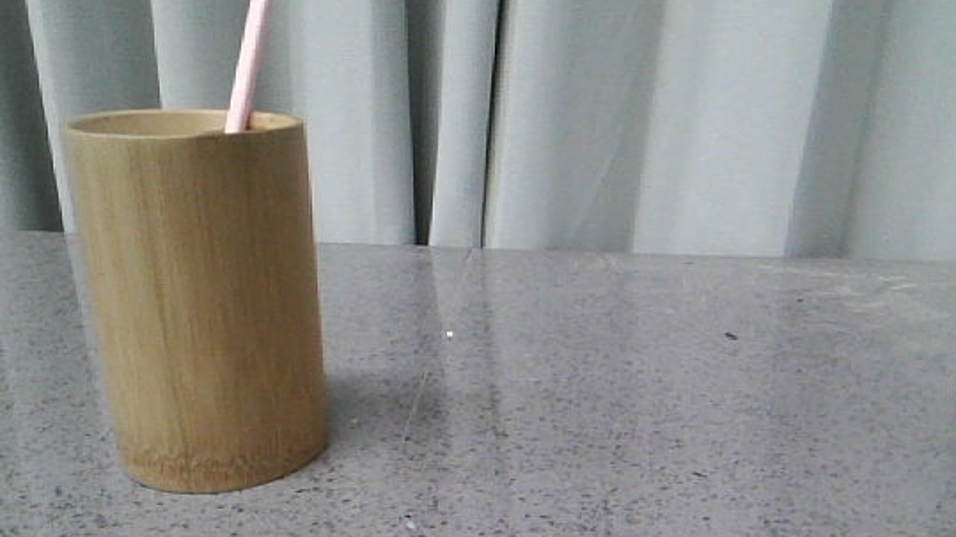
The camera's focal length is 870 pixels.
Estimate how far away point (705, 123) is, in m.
0.66
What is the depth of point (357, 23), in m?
0.62
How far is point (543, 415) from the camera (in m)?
0.40
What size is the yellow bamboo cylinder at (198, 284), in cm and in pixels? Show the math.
Physical span ≈ 14.7 cm
Edge pixels: (183, 112), (217, 490)
Span in pixels = √((217 - 183)² + (490 - 112)²) = 380 px
